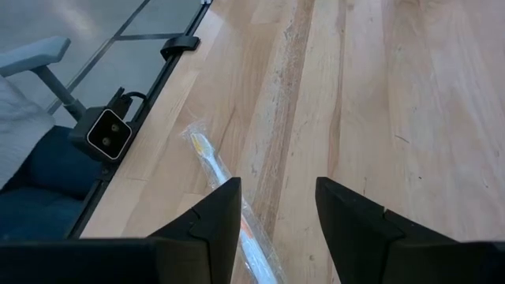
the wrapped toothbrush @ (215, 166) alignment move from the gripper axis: 2 inches to the left, 2 inches down
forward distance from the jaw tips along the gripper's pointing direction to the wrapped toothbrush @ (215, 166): 5 inches
